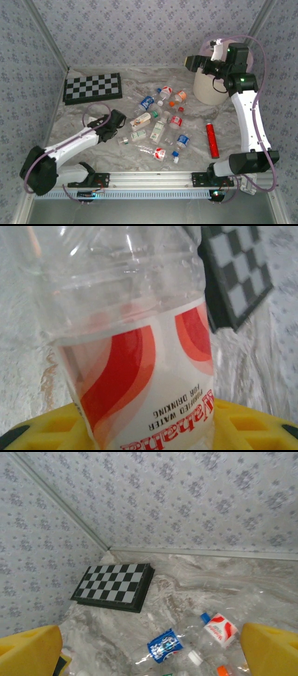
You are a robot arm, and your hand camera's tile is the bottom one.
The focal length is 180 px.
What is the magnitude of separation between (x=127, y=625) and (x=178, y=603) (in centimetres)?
19.0

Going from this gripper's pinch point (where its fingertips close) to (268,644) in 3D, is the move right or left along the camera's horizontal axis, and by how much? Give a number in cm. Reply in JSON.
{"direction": "right", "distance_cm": 4.8}

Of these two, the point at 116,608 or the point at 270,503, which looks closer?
the point at 270,503

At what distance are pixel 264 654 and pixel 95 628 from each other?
0.670 m

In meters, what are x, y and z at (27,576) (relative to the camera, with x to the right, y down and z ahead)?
(-0.495, 0.049, 0.734)

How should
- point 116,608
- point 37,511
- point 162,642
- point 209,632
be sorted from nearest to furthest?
point 209,632 < point 162,642 < point 116,608 < point 37,511

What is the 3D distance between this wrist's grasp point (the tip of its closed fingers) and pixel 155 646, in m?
0.395

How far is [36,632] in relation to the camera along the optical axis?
0.081 meters

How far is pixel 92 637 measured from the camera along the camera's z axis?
64.8 cm

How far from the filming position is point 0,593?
66.9 centimetres

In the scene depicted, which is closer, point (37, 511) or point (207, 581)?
point (207, 581)

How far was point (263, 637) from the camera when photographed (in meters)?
0.077

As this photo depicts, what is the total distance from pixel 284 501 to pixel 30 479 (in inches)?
33.58

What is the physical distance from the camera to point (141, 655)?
1.683 feet

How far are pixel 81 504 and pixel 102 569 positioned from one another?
292 mm

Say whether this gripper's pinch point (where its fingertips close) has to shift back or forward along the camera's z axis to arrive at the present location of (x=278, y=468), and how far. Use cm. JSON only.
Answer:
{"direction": "forward", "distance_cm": 25.8}

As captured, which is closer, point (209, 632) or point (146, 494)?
point (209, 632)

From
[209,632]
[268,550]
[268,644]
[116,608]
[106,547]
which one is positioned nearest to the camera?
[268,644]

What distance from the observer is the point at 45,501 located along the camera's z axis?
76.0 centimetres

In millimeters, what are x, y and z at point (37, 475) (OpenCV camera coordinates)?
(-446, -353, 715)

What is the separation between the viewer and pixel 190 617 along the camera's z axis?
515 mm

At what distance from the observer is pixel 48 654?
0.083 m

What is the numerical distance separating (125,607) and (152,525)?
1.020 feet

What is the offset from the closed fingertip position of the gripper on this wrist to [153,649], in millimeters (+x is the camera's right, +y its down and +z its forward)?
(9, 176, 354)

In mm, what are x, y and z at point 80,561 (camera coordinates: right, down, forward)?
(-345, -12, 908)

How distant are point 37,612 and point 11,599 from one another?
0.383 feet

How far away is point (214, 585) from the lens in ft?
1.766
